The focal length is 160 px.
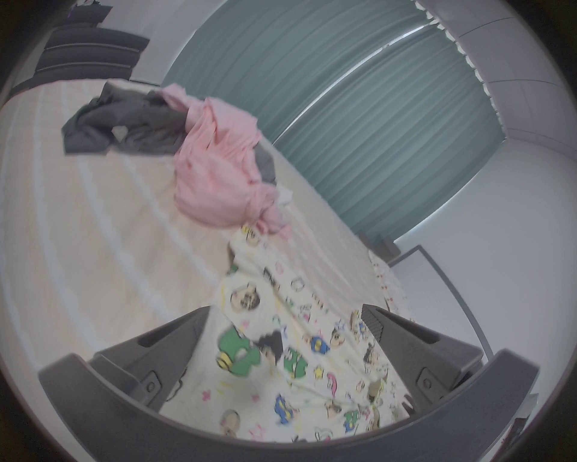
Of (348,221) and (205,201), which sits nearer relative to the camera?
(205,201)

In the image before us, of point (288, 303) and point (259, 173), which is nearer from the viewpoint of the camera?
point (288, 303)

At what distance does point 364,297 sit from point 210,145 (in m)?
0.716

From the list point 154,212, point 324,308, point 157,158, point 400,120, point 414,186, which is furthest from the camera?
point 414,186

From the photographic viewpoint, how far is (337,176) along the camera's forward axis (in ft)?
4.505

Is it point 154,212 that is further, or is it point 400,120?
point 400,120

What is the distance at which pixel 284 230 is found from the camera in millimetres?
402

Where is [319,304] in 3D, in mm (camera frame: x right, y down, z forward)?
(73, 164, 326)

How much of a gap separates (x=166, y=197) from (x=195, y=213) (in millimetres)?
58

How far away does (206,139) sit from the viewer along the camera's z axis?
25.5cm

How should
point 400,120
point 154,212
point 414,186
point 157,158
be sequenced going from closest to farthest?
point 154,212
point 157,158
point 400,120
point 414,186

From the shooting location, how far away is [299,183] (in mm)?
898

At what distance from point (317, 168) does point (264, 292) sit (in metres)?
1.358

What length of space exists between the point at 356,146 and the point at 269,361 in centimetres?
153.8

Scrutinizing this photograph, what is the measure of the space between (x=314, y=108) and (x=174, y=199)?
4.660 ft

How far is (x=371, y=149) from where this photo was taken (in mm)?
1199

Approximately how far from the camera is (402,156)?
1.163 metres

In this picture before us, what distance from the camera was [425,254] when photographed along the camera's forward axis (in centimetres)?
112.1

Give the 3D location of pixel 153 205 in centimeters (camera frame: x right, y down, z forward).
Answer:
(-19.3, -3.7, 17.9)

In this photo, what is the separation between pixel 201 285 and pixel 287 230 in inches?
10.56

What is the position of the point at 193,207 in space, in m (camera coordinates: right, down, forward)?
(-0.141, -0.035, 0.210)

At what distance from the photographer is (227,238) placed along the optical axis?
10.19 inches

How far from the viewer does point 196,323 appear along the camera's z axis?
7.1cm
